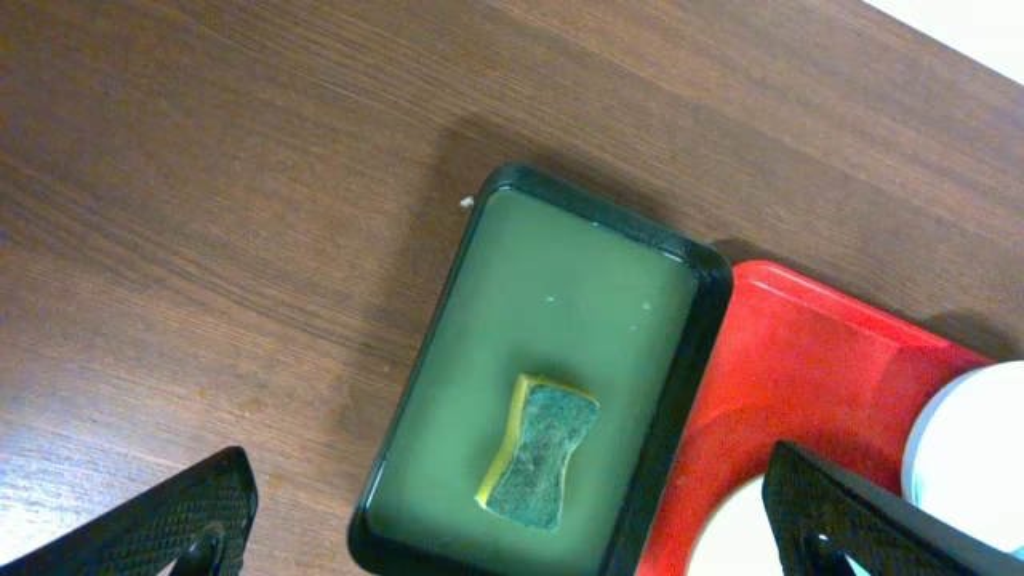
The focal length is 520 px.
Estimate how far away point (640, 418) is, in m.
0.382
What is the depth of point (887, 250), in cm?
43.1
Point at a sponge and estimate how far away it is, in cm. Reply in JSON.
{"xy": [538, 453], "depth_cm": 34.3}
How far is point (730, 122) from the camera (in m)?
0.409
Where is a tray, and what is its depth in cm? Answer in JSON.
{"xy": [448, 335], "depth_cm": 35.9}
